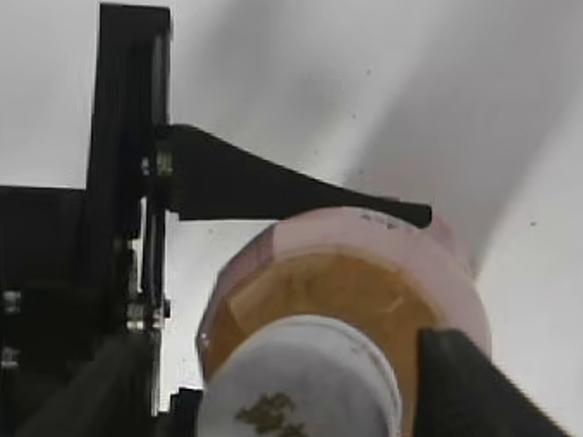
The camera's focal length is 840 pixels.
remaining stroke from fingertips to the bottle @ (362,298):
44 millimeters
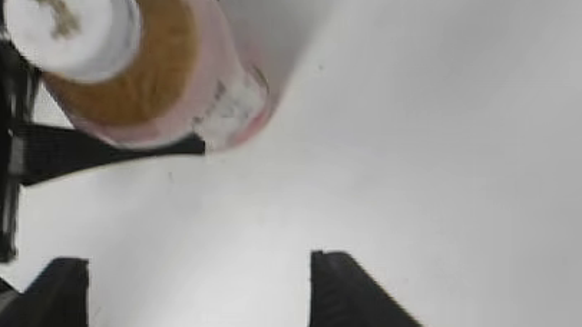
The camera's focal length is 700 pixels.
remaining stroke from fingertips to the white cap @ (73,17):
78 millimeters
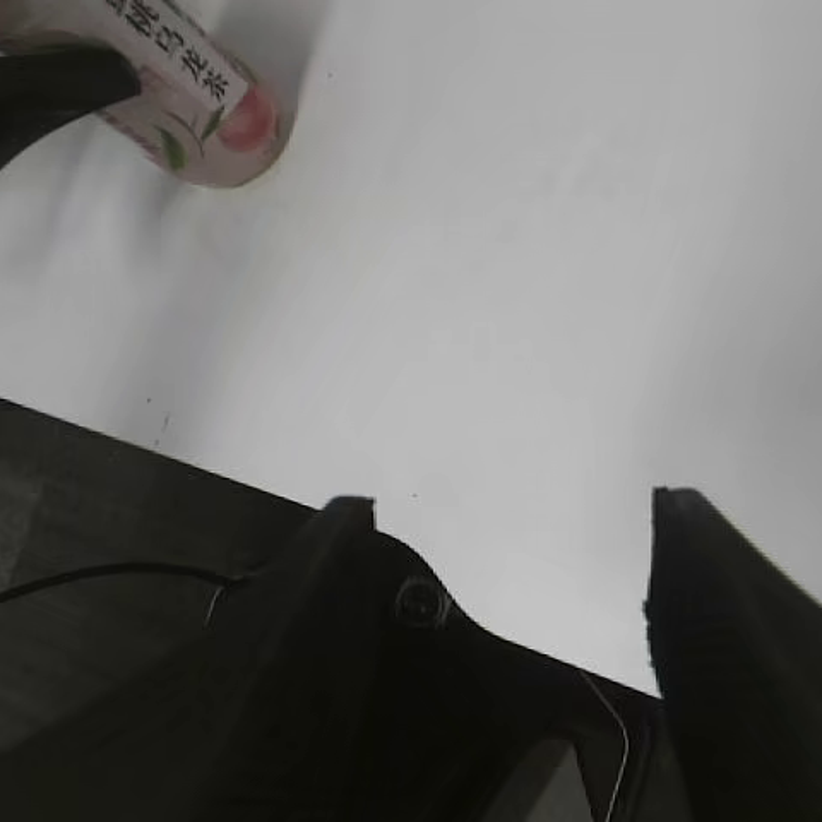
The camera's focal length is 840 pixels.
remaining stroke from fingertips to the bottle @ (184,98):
274 millimeters
